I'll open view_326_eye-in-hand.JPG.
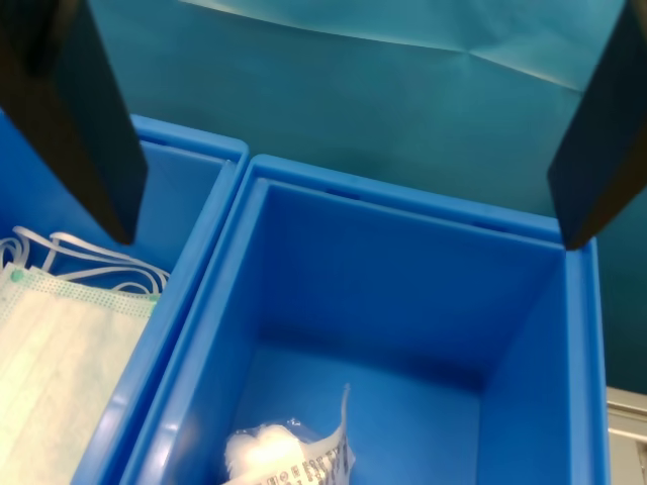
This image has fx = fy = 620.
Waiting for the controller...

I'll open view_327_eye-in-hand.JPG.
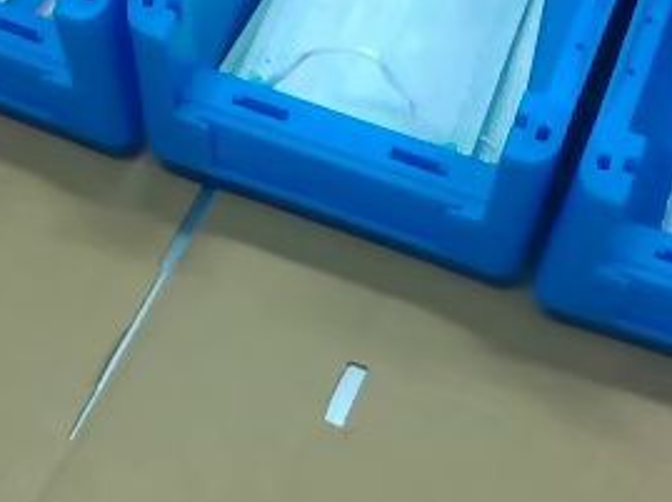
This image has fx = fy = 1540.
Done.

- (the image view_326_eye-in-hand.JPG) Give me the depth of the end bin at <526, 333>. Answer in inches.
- 12 inches.
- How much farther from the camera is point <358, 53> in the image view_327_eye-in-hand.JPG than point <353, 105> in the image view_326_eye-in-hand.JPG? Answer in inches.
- 5 inches.
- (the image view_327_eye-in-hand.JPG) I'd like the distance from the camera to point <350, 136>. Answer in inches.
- 22 inches.
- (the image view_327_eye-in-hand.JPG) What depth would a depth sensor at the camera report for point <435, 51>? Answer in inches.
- 24 inches.
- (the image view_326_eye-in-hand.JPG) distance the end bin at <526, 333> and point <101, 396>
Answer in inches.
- 8 inches.
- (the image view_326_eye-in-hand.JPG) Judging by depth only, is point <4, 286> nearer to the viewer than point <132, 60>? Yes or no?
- Yes.
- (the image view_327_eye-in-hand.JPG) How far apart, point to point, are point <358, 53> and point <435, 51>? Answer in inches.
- 3 inches.
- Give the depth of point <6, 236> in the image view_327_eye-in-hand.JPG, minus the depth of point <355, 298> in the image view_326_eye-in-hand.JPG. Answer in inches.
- 10 inches.
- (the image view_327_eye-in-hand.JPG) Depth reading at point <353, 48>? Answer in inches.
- 22 inches.
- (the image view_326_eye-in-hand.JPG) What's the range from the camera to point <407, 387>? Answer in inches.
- 14 inches.
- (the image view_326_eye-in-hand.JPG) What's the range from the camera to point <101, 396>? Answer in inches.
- 12 inches.
